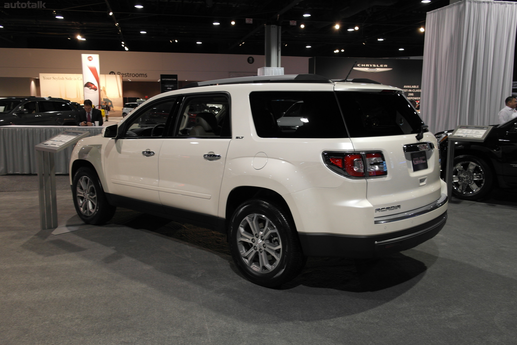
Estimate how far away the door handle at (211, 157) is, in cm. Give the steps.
Edges: (203, 154), (219, 159)
Actual size ≈ 15.9 cm
Size in the image = √((219 - 203)² + (159 - 154)²) = 17 px
Focal length ≈ 430 px
Depth = focal length × actual size / size in the image = 430 × 15.9 / 17 = 402.2 cm
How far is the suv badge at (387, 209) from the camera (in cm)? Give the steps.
Edges: (375, 210), (400, 206)
Actual size ≈ 20.0 cm
Size in the image = √((400 - 375)² + (210 - 206)²) = 25 px
Depth = focal length × actual size / size in the image = 430 × 20.0 / 25 = 344.0 cm
